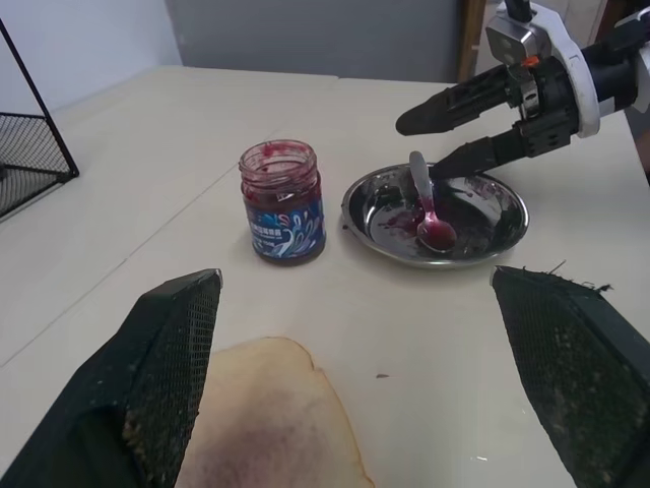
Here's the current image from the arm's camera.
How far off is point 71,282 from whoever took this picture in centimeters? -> 30.7 centimeters
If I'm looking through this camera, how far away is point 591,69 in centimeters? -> 24.4 centimeters
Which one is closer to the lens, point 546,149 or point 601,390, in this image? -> point 601,390
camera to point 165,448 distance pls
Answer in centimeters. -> 6.6 centimeters
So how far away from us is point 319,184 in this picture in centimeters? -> 28.6 centimeters
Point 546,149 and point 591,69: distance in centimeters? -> 5.3 centimeters
